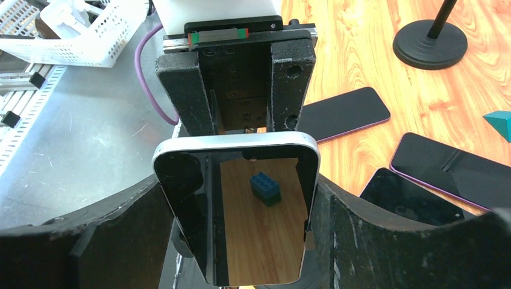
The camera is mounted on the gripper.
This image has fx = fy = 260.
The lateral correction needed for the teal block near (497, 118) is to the right.
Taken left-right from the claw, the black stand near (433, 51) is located 0.307 m right.
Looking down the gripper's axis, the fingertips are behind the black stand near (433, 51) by 0.311 m.
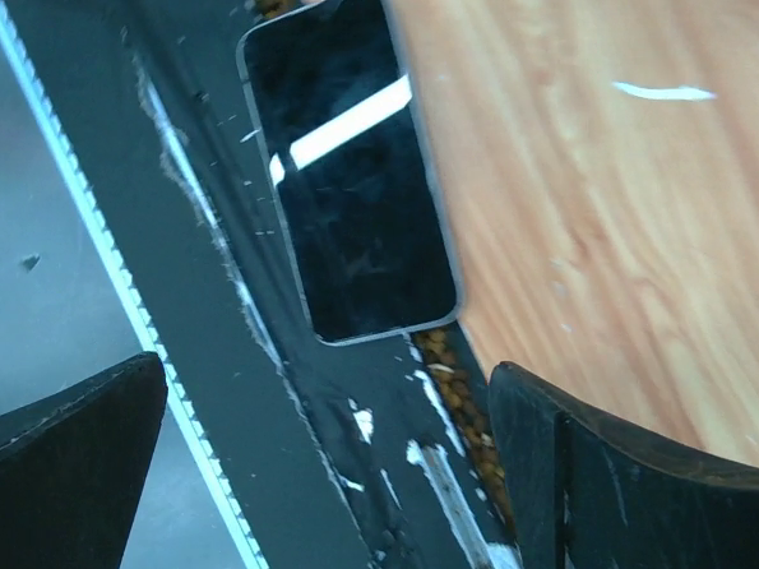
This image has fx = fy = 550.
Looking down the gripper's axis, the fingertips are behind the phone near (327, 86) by 0.143 m.
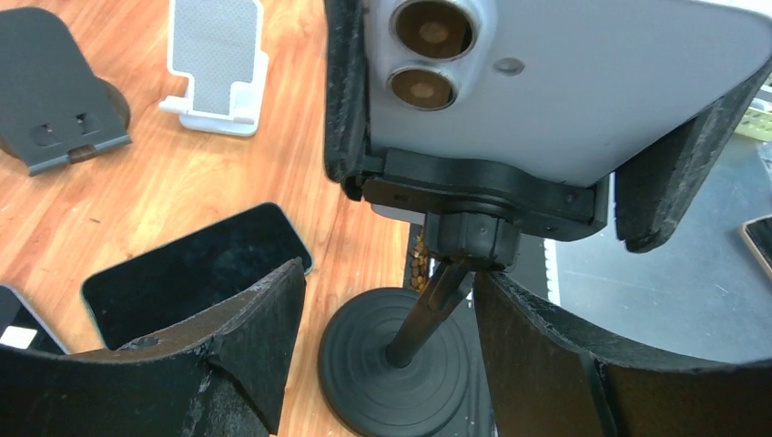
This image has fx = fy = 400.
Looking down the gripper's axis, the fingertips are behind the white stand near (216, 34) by 0.221 m.
